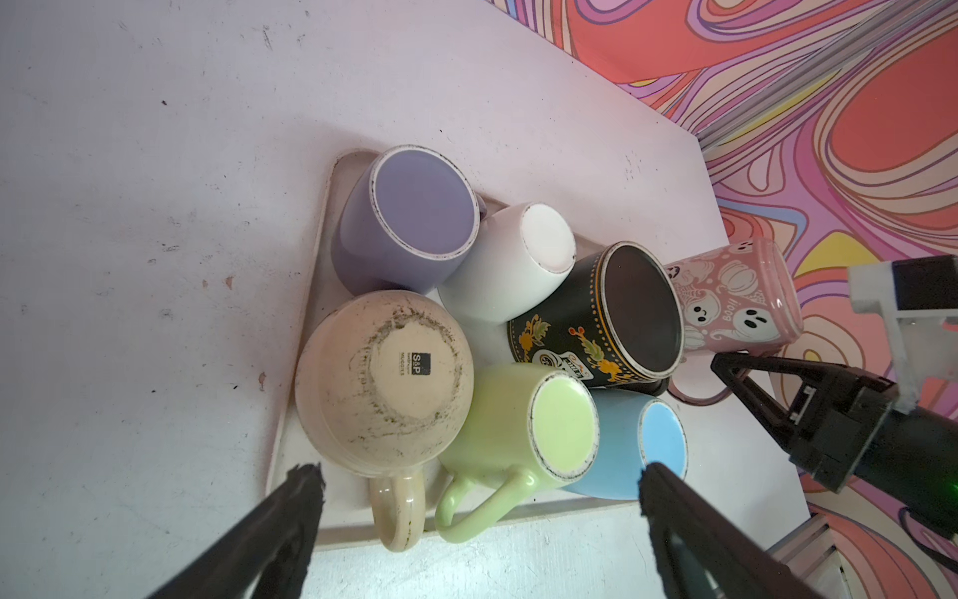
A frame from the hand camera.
Which way do you shift the gripper sideways to narrow the gap between it and the pink mug at (736, 306)?
Right
To place the beige mug at (383, 378) at the pink mug at (736, 306), which direction across the image would it travel, left or right?
Right
Would a robot that picked up the pink mug at (736, 306) and carried it to the beige mug at (383, 378) need to move it farther from the camera or closer to the camera?
Closer
